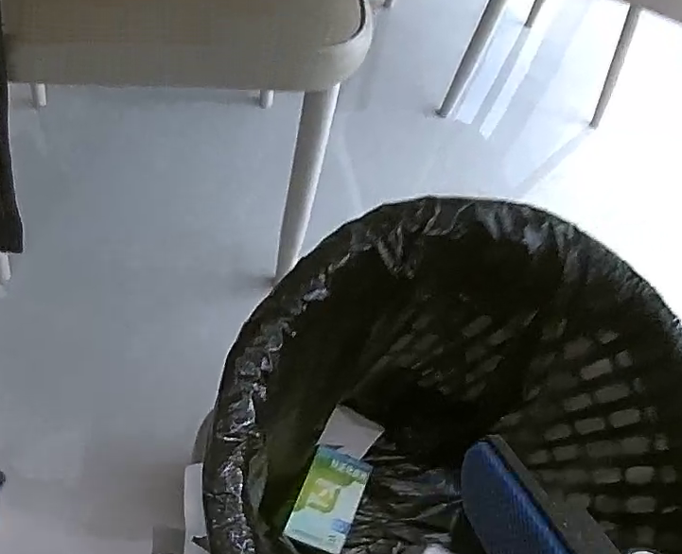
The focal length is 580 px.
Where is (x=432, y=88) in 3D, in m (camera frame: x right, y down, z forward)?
(0.202, -0.390, 1.169)

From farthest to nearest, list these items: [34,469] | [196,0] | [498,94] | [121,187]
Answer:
[498,94] > [121,187] > [34,469] > [196,0]

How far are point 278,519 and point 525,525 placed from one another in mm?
349

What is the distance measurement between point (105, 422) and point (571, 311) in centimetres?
61.1

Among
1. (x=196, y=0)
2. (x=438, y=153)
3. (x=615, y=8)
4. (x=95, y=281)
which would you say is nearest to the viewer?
(x=196, y=0)

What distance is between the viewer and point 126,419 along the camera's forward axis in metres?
0.719

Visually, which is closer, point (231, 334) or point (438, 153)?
point (231, 334)

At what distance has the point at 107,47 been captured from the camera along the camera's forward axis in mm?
419

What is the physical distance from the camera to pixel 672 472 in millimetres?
293

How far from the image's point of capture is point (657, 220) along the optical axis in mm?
1168

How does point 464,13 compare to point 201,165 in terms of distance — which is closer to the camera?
point 201,165

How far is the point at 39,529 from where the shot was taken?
618 millimetres

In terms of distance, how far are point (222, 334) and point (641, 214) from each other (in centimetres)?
93.2

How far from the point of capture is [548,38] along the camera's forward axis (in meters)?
1.396

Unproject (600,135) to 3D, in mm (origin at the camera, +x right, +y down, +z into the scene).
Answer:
(619, -325, 1246)

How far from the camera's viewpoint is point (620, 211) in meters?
1.144

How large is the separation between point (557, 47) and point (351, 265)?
4.560ft

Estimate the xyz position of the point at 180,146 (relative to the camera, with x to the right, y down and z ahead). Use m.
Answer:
(-0.270, -0.227, 0.954)

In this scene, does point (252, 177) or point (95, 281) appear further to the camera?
point (252, 177)

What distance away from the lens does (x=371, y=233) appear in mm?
280

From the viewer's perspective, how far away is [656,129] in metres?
1.336

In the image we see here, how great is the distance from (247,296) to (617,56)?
3.116 ft

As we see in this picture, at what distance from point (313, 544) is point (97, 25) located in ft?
1.464
